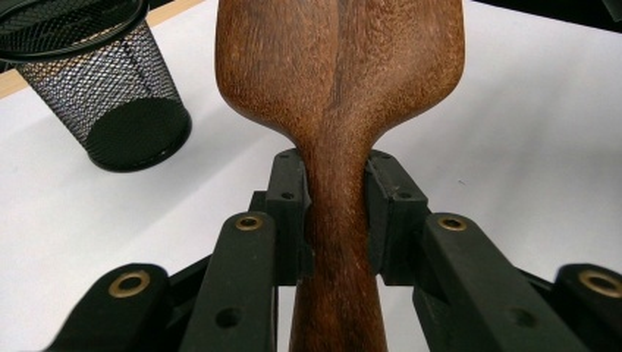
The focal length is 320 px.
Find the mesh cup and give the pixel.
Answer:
(110, 88)

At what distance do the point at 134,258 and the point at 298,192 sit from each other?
16.4 cm

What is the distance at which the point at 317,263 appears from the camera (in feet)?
0.29

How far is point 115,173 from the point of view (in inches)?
9.46

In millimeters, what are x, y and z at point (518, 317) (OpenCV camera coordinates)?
(32, 22, 49)

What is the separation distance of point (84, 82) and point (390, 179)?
0.19m

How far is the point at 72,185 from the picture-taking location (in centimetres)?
23.4

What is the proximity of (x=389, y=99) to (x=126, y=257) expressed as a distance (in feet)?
0.62

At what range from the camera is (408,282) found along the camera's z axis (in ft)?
0.27

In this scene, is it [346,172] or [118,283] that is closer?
[118,283]

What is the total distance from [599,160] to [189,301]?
0.960 feet

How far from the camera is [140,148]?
0.765 feet

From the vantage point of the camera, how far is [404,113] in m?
0.10

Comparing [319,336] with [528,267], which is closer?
[319,336]

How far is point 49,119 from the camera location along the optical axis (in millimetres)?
282

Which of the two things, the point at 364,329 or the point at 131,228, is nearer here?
the point at 364,329

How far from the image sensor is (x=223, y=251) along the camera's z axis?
2.50 inches

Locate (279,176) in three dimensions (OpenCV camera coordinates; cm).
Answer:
(-0.9, 0.0, 8.9)
